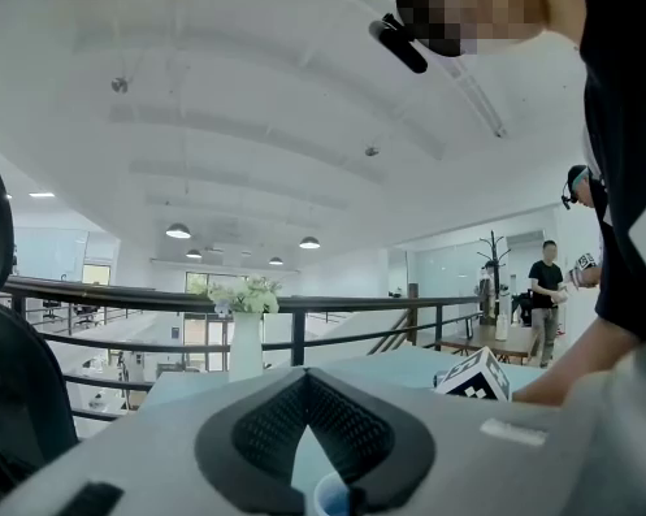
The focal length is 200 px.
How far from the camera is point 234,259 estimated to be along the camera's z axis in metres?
5.90

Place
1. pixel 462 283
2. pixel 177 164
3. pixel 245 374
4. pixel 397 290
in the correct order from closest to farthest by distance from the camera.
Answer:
pixel 245 374 < pixel 177 164 < pixel 462 283 < pixel 397 290

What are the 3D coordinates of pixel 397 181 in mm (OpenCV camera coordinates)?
(1725, -1785, 4369)

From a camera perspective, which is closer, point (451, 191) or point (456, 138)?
point (456, 138)

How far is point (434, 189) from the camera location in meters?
3.76

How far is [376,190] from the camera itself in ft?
15.86

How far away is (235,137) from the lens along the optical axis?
2957 mm

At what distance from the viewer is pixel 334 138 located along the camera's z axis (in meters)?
3.29

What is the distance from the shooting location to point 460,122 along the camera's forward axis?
253.2 cm

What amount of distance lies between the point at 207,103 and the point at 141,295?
321.5cm

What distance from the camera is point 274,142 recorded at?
324.5 centimetres

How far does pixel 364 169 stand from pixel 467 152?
2084 millimetres

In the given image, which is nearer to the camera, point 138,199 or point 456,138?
point 456,138

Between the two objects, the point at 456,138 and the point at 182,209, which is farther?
the point at 182,209

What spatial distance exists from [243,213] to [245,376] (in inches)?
207.85

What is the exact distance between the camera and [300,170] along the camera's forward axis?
163.23 inches

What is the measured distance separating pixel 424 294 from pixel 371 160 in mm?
3627

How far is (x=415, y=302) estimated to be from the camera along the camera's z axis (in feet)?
4.70

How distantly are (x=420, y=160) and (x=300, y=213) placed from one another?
132.06 inches

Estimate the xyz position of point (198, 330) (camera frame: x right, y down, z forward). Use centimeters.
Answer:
(-469.7, 272.0, 623.3)

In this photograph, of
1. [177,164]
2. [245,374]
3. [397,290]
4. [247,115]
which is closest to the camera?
[245,374]

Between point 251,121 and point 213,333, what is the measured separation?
709.4cm

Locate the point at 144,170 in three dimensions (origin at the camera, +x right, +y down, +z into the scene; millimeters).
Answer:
(-3697, -1962, 3061)
